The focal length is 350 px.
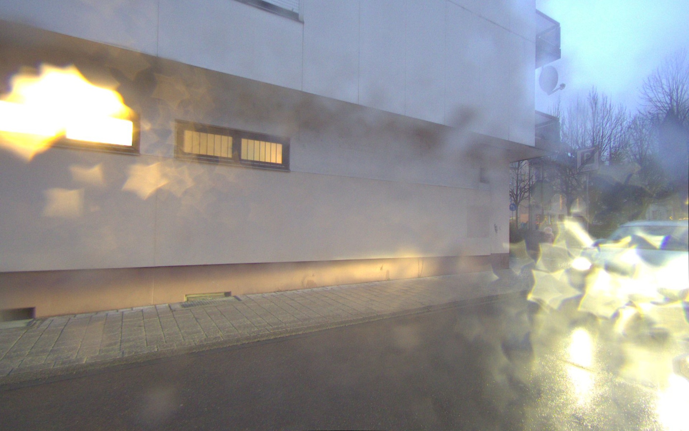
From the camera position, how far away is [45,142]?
536 cm

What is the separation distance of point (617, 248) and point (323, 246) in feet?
18.6

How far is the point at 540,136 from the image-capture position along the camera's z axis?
36.4 feet

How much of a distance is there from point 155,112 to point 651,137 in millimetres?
29058

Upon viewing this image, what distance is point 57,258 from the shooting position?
545 centimetres

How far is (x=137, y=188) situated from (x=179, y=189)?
65 centimetres

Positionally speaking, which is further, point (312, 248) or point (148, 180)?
point (312, 248)

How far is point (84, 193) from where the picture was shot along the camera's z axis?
18.5ft

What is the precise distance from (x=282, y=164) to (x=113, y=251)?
337cm

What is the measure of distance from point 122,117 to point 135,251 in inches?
85.3

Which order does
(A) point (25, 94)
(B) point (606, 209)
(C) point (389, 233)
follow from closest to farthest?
(A) point (25, 94) < (C) point (389, 233) < (B) point (606, 209)

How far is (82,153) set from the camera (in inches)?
221

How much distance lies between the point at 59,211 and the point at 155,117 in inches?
81.1

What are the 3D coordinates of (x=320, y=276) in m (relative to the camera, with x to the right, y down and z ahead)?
(-0.59, 1.23, 7.81)

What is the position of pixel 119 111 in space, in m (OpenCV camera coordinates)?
(-3.80, -1.70, 5.90)

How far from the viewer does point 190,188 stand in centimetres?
643

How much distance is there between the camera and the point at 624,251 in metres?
6.47

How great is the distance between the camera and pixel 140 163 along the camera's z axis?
6017mm

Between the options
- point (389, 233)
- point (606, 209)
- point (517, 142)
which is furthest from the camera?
point (606, 209)

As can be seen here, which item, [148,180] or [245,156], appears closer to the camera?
[148,180]

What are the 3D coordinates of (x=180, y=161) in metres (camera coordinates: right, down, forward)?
(-2.99, -0.99, 6.34)

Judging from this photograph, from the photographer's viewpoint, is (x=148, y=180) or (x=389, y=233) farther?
(x=389, y=233)

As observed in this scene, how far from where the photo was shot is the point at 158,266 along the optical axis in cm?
616
